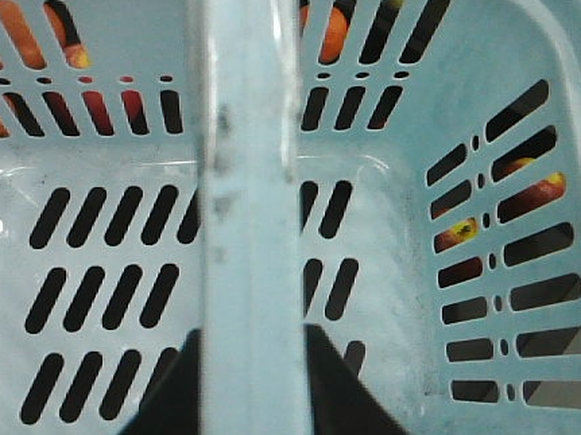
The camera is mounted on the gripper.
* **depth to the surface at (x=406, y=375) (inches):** 13.3
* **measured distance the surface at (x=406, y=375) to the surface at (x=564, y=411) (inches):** 4.3
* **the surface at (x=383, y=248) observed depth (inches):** 14.0
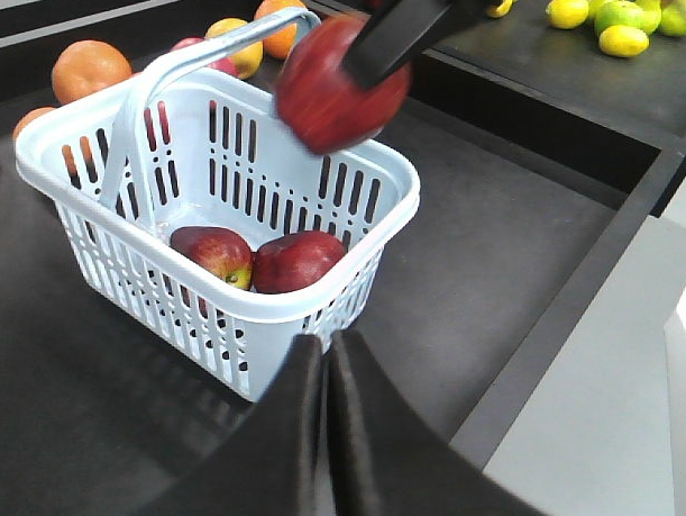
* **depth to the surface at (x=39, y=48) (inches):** 28.6
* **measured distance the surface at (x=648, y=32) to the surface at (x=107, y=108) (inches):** 40.9
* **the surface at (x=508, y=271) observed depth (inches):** 22.6
